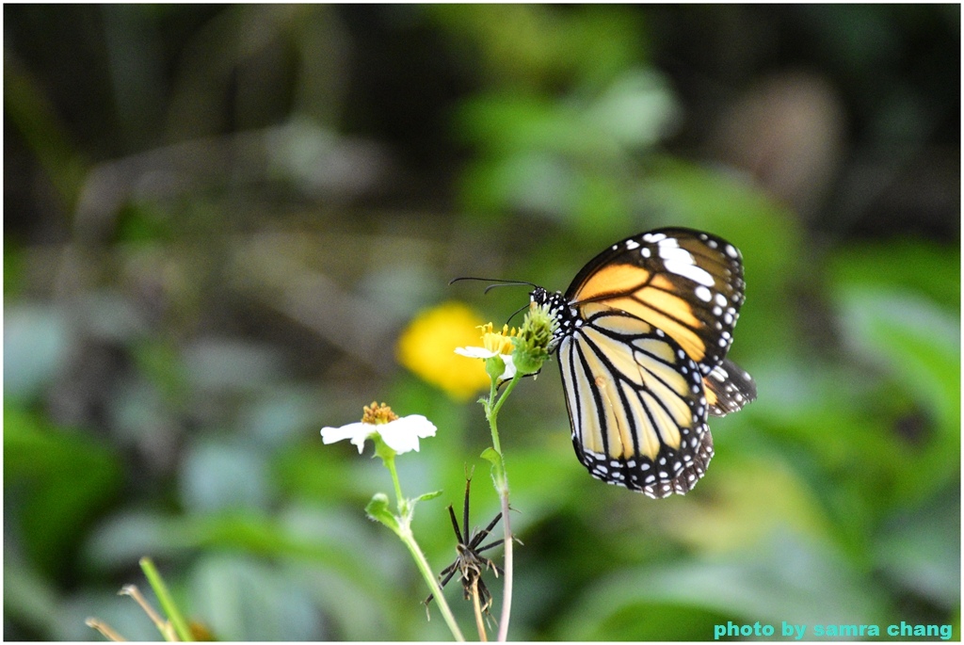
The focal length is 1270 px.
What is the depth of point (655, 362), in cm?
28.3
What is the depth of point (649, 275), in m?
0.276
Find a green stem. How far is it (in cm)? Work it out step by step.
Location: (505, 501)
Edges: (492, 379), (506, 638)
Size in the image = √((506 - 492)² + (638 - 379)²) = 259 px
Real size ≈ 4.4 cm
Distance = focal length × real size / size in the image = 1270 × 4.4 / 259 = 21.6 cm
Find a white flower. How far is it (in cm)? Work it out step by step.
Location: (383, 428)
Edges: (321, 431), (435, 428)
Size in the image = √((435 - 321)² + (431 - 428)²) = 114 px
Real size ≈ 1.9 cm
Distance = focal length × real size / size in the image = 1270 × 1.9 / 114 = 21.2 cm
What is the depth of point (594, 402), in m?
0.283
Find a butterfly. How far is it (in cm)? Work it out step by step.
Location: (650, 357)
Edges: (635, 490), (665, 230)
Size in the image = √((665 - 635)² + (490 - 230)²) = 262 px
Real size ≈ 5.7 cm
Distance = focal length × real size / size in the image = 1270 × 5.7 / 262 = 27.6 cm
